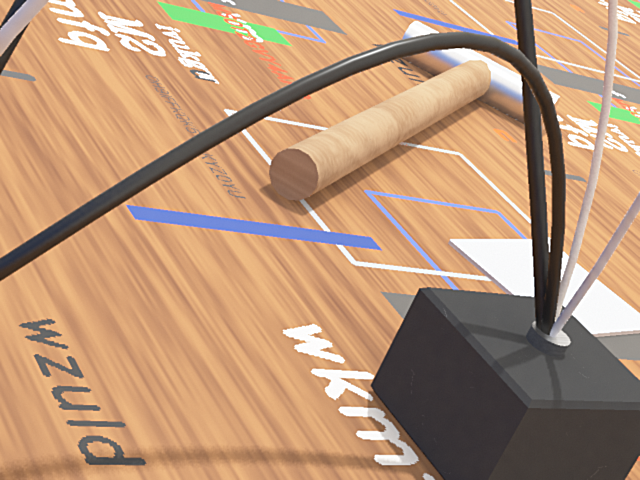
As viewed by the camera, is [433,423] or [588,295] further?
[588,295]

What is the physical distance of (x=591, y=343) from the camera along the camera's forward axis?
0.509 m

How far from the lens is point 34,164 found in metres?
0.566

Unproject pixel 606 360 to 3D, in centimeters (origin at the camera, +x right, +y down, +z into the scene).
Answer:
(10.4, 4.4, 50.1)

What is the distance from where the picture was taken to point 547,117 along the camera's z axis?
0.430 meters

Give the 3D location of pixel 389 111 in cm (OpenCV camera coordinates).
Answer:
(3.7, -6.9, 73.3)

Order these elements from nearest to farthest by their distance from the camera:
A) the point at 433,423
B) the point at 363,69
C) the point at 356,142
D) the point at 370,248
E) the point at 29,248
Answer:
the point at 29,248 < the point at 363,69 < the point at 433,423 < the point at 370,248 < the point at 356,142

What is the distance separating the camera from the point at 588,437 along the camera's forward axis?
0.474 metres

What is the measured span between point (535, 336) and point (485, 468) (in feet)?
0.175

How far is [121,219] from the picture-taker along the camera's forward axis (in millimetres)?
554

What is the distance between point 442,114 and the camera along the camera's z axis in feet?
2.658

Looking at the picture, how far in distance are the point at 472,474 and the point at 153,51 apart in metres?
0.362

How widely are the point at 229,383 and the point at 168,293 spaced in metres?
0.055

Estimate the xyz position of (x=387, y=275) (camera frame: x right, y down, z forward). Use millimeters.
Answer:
(30, 16, 611)

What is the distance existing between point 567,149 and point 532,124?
0.440 meters

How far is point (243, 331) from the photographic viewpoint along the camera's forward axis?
0.514 meters

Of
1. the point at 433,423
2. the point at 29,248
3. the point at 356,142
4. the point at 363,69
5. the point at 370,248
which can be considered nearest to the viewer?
the point at 29,248

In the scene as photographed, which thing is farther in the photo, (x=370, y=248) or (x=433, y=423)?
(x=370, y=248)

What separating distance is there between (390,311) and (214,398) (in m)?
0.134

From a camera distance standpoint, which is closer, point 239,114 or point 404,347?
point 239,114

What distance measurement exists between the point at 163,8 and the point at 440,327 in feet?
1.305

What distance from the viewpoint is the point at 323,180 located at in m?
0.638

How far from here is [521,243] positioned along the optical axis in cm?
70.8
